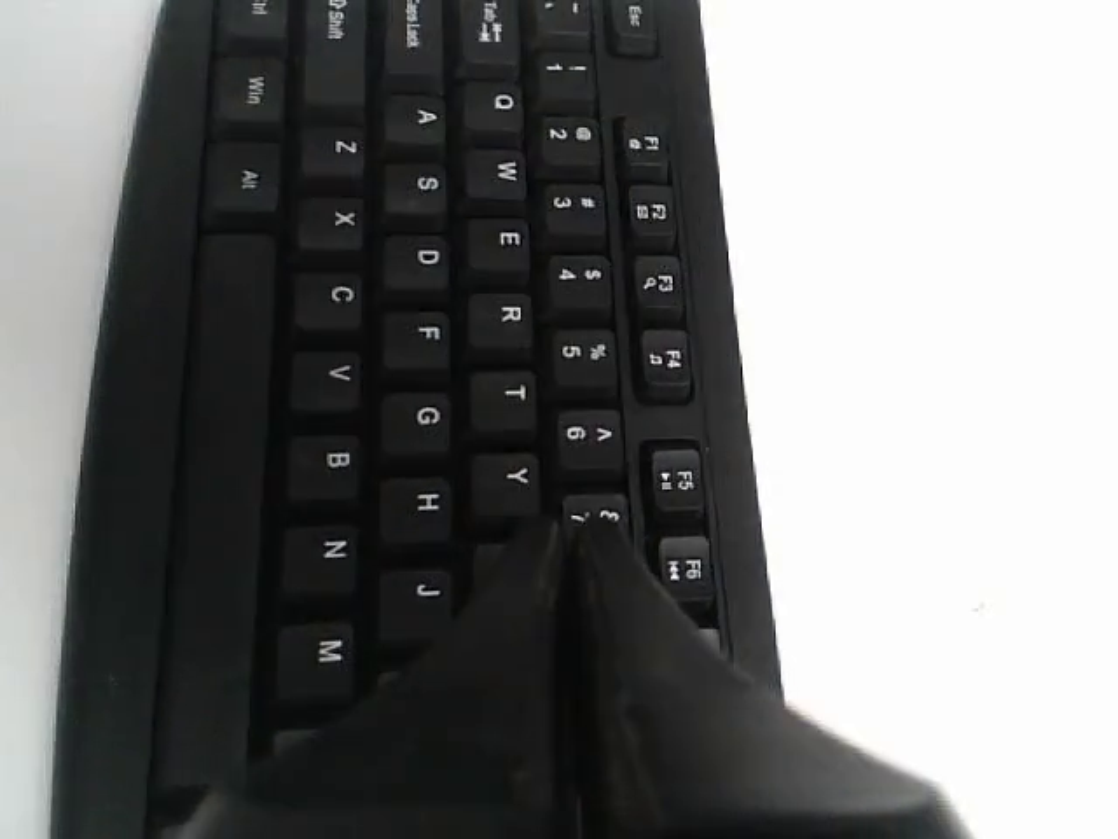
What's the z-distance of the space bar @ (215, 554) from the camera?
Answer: 17.3 centimeters
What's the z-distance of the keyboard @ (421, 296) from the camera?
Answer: 19.6 centimeters
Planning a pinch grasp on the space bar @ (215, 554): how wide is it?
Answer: 1.7 centimeters
